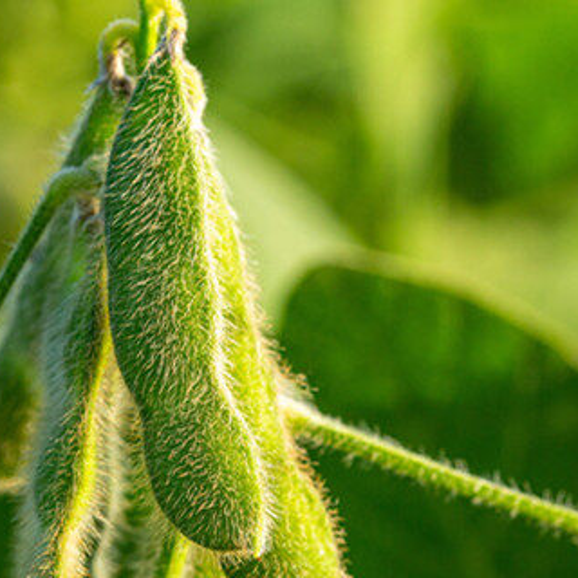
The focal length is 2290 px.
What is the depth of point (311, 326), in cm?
27.9
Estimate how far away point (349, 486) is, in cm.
27.4
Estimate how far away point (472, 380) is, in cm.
28.1
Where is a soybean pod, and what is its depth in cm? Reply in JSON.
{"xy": [181, 315], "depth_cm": 21.2}
